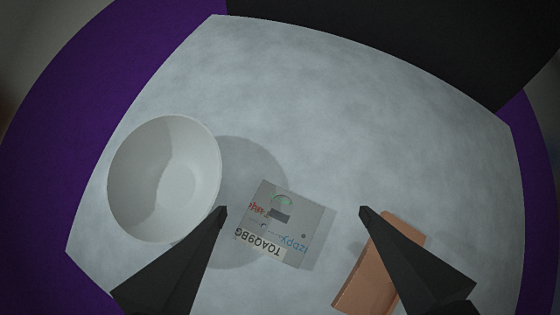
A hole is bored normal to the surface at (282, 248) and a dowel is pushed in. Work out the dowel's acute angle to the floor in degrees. about 90 degrees
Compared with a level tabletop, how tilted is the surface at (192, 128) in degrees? about 68 degrees
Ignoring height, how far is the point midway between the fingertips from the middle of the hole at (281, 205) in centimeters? about 2.1 cm
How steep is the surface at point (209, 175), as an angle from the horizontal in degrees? about 45 degrees
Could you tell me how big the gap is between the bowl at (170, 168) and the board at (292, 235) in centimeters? about 3.9 cm
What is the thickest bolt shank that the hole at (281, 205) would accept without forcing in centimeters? about 2.7 cm
